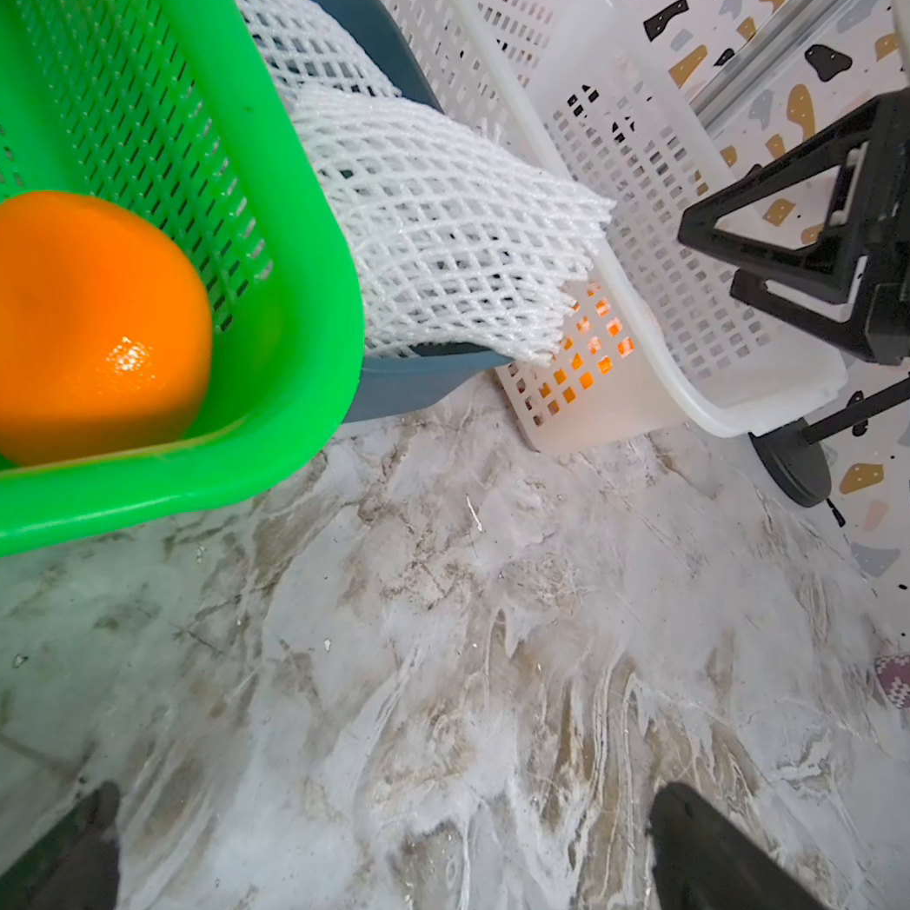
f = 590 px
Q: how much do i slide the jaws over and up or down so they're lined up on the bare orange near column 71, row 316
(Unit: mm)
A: left 77mm, up 58mm
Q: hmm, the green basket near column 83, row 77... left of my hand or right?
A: left
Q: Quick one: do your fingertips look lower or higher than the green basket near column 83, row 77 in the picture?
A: lower
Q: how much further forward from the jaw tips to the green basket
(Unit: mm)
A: 194mm
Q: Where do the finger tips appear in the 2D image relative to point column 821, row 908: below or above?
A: above
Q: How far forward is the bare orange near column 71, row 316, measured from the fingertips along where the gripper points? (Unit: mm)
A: 84mm
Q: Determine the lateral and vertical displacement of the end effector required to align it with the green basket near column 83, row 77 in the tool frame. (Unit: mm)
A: left 111mm, up 117mm
